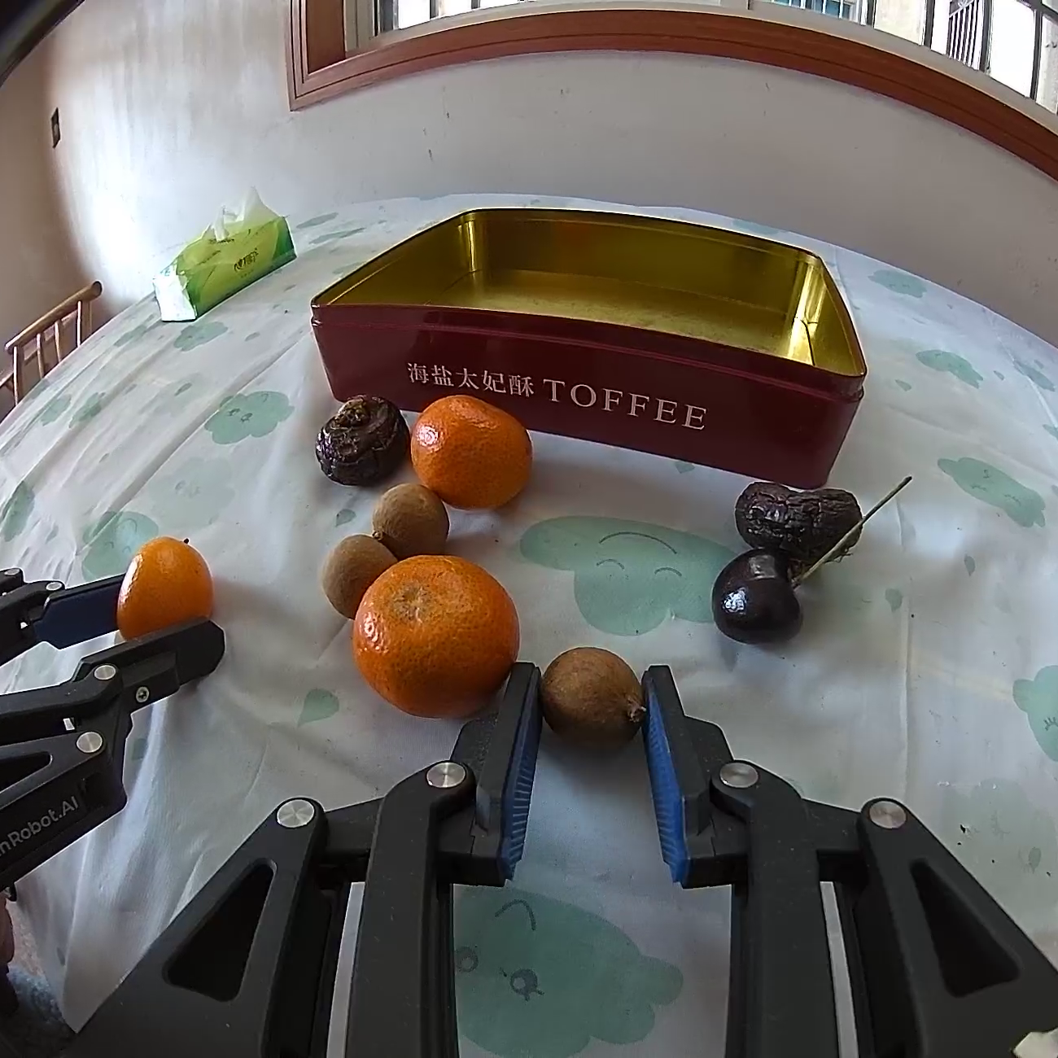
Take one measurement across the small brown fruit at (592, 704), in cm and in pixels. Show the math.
Real size ≈ 2.3 cm
Endpoints: (592, 648), (592, 747)
Size in the image = 747 - 648 = 99 px
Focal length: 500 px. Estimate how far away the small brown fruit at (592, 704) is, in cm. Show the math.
Depth = focal length * real size / size in the image = 500 * 2.3 / 99 = 11.6 cm
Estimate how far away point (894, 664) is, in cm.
13.4
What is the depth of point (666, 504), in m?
0.17
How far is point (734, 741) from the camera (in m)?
0.12
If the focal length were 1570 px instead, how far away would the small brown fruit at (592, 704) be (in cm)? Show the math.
Depth = focal length * real size / size in the image = 1570 * 2.3 / 99 = 36.5 cm
